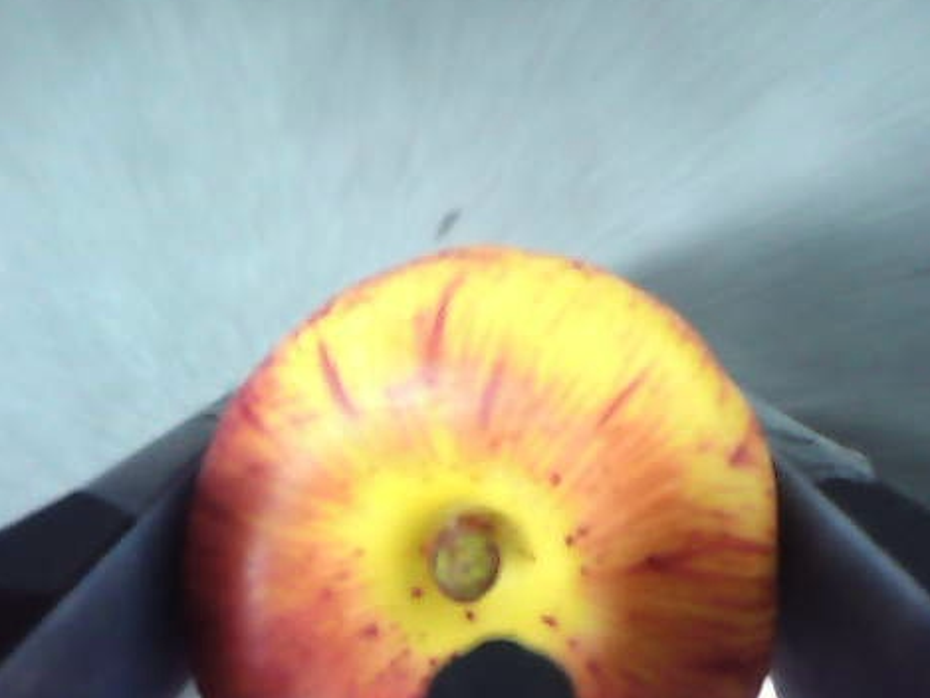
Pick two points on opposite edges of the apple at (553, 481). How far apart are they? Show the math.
Actual size: about 5.8 cm
Endpoints: (201, 481), (774, 481)
Apparent size = 774 - 201 = 573 px
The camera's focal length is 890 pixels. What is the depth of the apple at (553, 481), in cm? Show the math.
Depth = focal length * actual size / apparent size = 890 * 5.8 / 573 = 9.0 cm
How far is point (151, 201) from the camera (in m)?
0.221
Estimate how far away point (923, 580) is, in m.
0.082
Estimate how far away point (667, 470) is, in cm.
8.5
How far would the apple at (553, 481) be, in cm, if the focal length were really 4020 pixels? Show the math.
Depth = focal length * actual size / apparent size = 4020 * 5.8 / 573 = 40.7 cm
